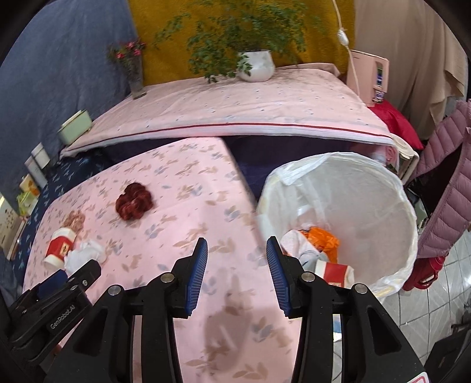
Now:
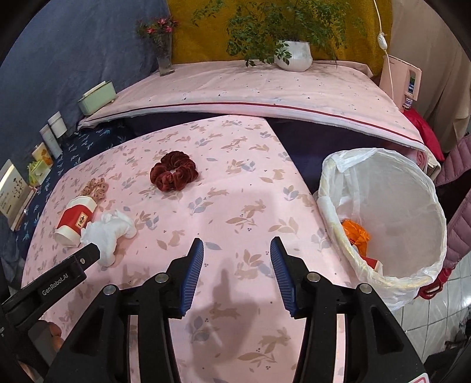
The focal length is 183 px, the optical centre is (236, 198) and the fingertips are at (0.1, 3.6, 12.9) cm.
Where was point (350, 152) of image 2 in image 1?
[298, 162]
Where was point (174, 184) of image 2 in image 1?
[133, 214]
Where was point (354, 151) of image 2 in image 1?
[304, 160]
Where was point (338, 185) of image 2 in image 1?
[289, 197]
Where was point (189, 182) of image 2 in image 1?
[146, 210]
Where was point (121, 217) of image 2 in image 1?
[93, 246]
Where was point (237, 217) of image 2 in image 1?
[183, 240]
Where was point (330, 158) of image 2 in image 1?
[275, 172]
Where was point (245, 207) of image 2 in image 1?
[190, 230]
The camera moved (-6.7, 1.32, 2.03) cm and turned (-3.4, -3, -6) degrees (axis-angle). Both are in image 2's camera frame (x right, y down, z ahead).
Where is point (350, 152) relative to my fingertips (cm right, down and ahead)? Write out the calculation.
Match in image 1: (298, 162)
Lens distortion: too large to triangulate
Depth ~ 25.7 cm
Right of the camera ~ 19.0 cm
Down from the camera ~ -7.6 cm
Offset = (right, down, depth) - fingertips = (19.0, -7.6, 25.7) - (0.1, 3.6, 12.9) = (18.9, -11.2, 12.8) cm
Between the fingers? no
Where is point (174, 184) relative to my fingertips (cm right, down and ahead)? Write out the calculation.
Match in image 1: (133, 214)
Lens distortion: too large to triangulate
Depth ~ 25.5 cm
Right of the camera ~ -9.1 cm
Down from the camera ~ -2.0 cm
Offset = (right, down, depth) - fingertips = (-9.1, -2.0, 25.5) - (0.1, 3.6, 12.9) = (-9.2, -5.6, 12.6) cm
Between the fingers? no
